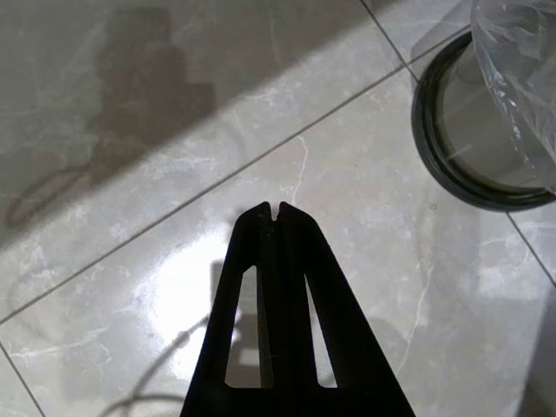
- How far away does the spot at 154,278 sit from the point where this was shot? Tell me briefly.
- Somewhere near 65.9cm.
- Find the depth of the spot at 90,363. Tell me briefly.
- 63.7cm.
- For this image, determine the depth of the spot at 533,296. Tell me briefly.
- It's 69.5cm away.
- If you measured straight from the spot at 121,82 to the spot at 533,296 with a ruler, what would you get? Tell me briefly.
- They're about 58.7cm apart.
